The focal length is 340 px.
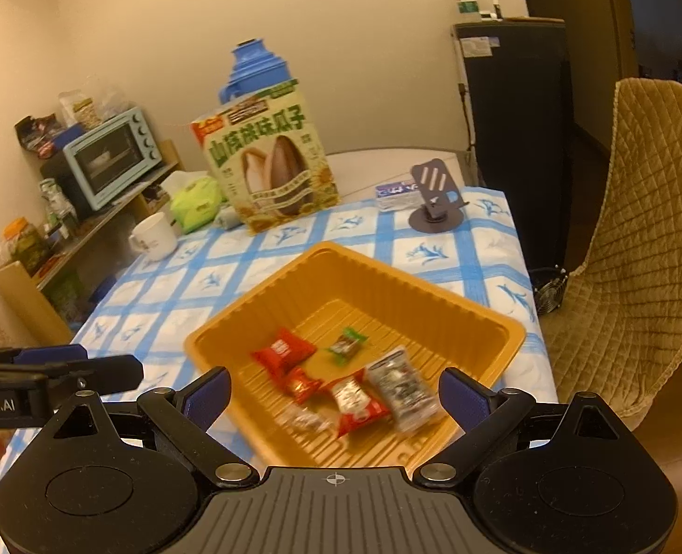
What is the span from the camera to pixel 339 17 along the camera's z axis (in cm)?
94.5

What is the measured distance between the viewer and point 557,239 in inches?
37.05

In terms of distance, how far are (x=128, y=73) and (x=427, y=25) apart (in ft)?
4.030

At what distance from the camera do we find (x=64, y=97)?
104.4 cm

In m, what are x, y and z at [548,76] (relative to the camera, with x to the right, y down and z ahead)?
(0.529, -0.514, 0.671)

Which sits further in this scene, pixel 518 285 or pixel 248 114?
pixel 248 114

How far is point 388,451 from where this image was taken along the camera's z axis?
0.274 metres

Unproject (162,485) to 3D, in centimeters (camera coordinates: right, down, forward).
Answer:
(-3.1, 3.6, 4.7)

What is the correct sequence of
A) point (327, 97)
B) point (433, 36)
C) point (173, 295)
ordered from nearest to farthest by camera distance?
1. point (173, 295)
2. point (433, 36)
3. point (327, 97)

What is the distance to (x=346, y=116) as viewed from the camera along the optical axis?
3.872 ft

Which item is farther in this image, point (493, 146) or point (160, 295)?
point (493, 146)

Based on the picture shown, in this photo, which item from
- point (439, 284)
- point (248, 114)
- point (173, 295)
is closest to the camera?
point (439, 284)

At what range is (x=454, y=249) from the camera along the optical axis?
46.5 centimetres

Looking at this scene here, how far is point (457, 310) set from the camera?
30.3 centimetres

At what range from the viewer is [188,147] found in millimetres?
1392

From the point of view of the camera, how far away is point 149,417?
0.072 meters

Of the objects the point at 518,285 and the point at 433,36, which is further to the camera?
the point at 433,36

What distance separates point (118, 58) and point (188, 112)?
1.495 feet

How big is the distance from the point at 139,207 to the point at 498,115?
1314 mm

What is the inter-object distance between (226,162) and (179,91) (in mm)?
983

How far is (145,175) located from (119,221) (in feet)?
0.769

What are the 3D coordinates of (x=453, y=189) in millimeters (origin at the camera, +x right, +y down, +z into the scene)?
(166, -130, 490)

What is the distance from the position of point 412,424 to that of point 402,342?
11.0cm
